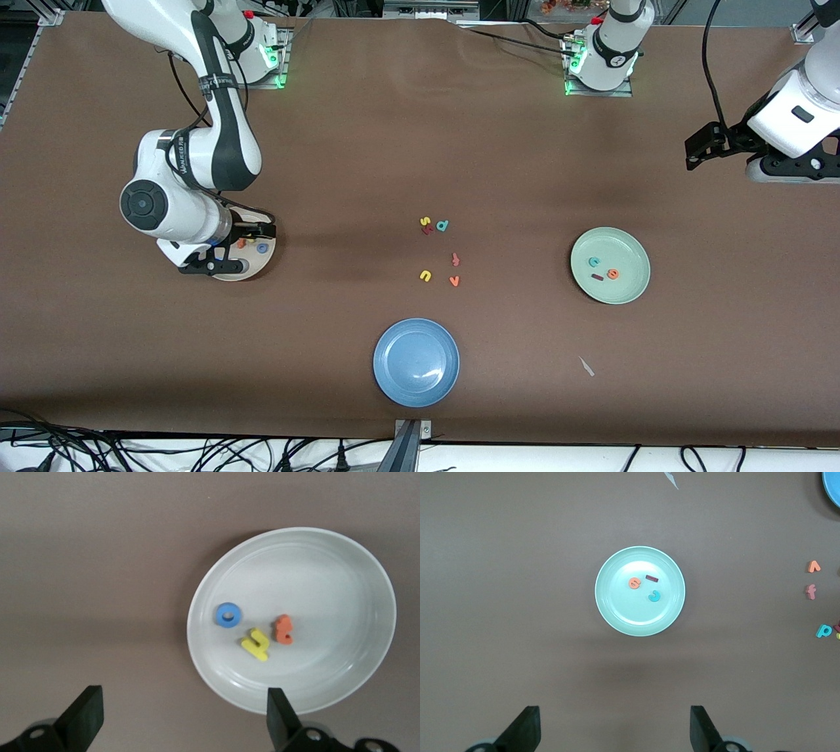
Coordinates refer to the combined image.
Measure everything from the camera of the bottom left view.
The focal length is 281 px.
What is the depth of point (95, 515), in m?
0.26
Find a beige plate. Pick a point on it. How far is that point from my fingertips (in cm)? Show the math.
Where the fingertips would meet: pixel (187, 693), depth ≈ 16.4 cm
Beige plate: pixel (335, 569), depth ≈ 26.5 cm
Ahead = object depth - fingertip depth = 26.5 - 16.4 = 10.1 cm
Right of the fingertips ≈ 13.4 cm
Down from the fingertips ≈ -8.0 cm
Distance = sqrt(ahead^2 + right^2 + down^2) = sqrt(10.1^2 + 13.4^2 + (-8.0)^2) = 18.6 cm
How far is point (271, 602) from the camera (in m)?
0.28
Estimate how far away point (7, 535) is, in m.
0.27
